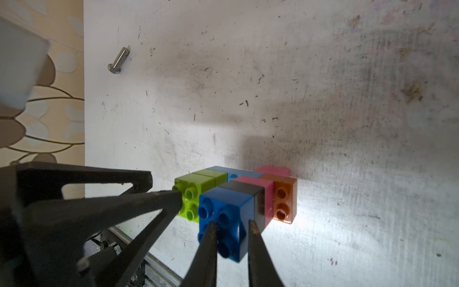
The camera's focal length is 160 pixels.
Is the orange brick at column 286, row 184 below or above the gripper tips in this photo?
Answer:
above
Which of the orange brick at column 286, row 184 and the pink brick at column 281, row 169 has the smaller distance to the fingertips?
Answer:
the orange brick
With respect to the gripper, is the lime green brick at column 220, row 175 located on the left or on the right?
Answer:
left
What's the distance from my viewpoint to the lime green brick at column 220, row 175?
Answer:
~0.169 meters
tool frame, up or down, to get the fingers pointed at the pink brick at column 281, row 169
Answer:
down
